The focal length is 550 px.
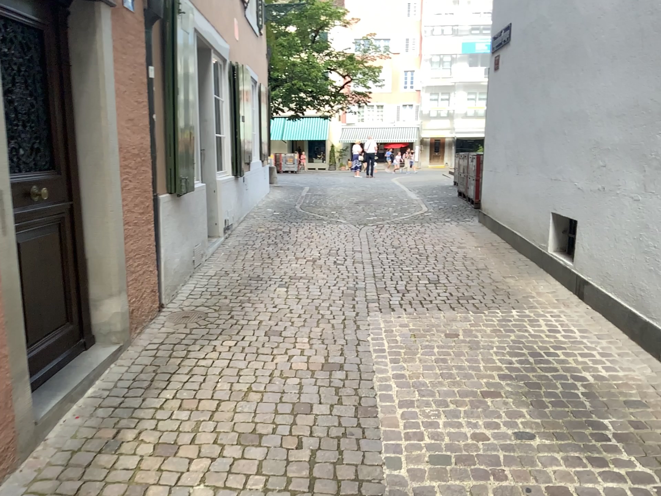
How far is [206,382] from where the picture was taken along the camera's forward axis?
3.06 metres

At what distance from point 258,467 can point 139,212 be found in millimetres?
2067

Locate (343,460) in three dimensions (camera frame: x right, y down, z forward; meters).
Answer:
(0.08, 0.92, 2.38)

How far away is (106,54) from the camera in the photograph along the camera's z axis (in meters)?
3.21

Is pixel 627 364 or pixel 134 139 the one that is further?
pixel 134 139

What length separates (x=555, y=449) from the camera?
2.41 meters

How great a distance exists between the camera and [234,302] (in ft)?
14.5

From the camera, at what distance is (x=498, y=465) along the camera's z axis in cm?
231

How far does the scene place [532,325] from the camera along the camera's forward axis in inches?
152

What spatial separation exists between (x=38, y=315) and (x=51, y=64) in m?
1.32

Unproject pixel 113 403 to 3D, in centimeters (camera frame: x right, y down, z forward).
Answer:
(-108, 79, 281)

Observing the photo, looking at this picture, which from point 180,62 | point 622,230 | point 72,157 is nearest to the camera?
point 72,157

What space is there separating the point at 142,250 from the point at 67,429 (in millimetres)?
1468

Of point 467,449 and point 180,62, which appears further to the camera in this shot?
point 180,62

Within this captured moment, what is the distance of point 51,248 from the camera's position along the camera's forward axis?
2.89 metres

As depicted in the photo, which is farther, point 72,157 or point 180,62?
point 180,62

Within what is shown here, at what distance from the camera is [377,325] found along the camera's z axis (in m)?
3.94

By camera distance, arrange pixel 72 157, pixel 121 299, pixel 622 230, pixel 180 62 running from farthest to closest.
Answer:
pixel 180 62 → pixel 622 230 → pixel 121 299 → pixel 72 157

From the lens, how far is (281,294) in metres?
4.65

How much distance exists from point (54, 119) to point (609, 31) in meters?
3.78

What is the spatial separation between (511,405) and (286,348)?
55.5 inches

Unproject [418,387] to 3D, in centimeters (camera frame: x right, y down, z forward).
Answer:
(51, 76, 301)

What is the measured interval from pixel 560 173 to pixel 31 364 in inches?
172
